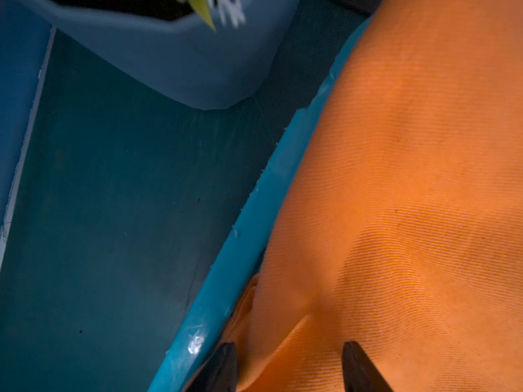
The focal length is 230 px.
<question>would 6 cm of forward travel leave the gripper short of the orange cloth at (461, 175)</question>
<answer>no</answer>
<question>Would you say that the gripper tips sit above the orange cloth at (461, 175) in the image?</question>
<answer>no</answer>
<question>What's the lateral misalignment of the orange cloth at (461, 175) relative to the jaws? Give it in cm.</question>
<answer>7.1 cm to the right</answer>
